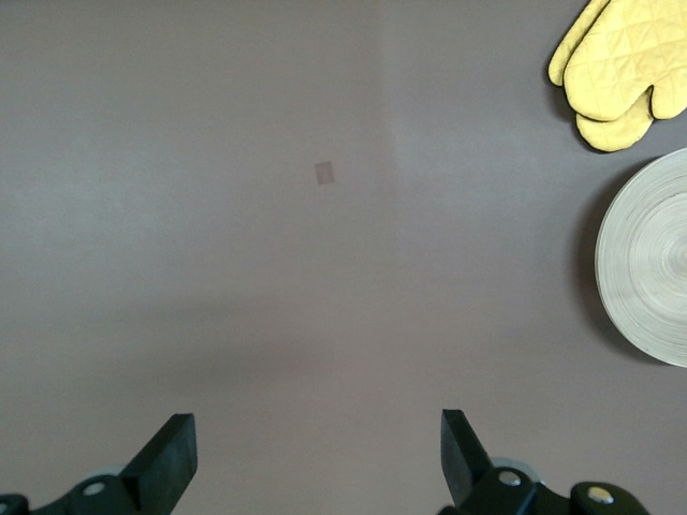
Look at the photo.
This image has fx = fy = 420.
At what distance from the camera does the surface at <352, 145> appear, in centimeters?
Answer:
roughly 57.7 cm
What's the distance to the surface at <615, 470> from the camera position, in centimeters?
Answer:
roughly 61.4 cm
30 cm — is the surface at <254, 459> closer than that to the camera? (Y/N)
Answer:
N
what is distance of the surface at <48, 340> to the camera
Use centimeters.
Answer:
roughly 60.4 cm
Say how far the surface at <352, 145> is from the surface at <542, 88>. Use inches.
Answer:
roughly 10.8 in
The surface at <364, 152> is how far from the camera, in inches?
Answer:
roughly 22.8 in
